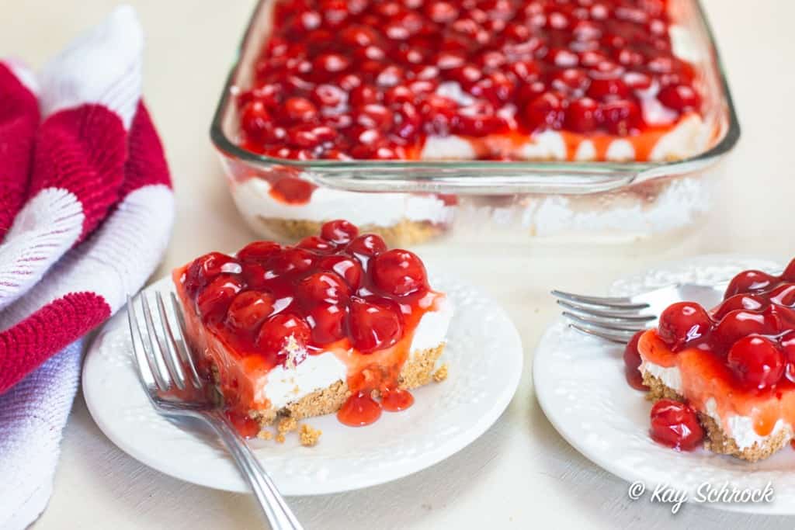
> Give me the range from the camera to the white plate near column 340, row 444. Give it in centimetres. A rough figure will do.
60
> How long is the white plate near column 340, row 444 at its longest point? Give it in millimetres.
158
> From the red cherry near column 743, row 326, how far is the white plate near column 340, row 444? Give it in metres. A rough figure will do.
0.16
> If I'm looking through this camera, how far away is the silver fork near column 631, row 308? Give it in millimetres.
652
